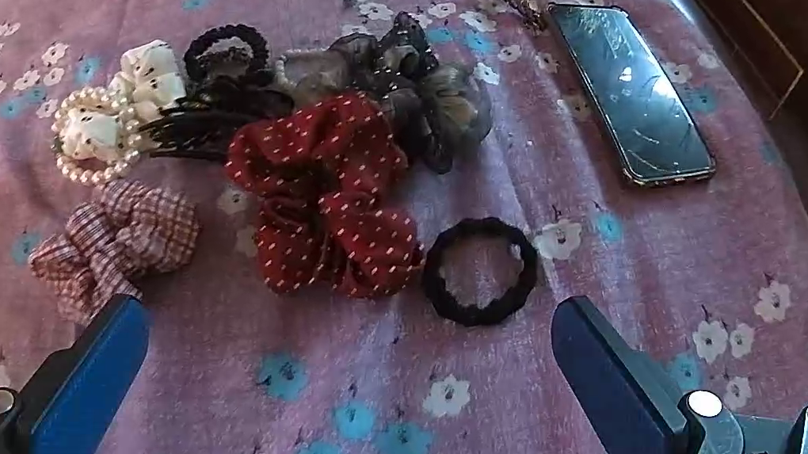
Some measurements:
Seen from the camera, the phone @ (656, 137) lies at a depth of 256 millimeters.
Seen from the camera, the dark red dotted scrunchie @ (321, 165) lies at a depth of 214 millimeters.
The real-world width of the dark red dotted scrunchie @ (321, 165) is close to 67 millimeters.
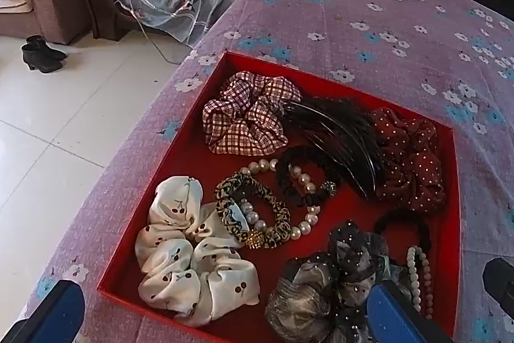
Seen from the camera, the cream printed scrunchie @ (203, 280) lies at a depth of 201 millimeters.
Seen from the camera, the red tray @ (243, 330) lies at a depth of 201 millimeters.
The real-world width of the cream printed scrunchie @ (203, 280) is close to 68 millimeters.
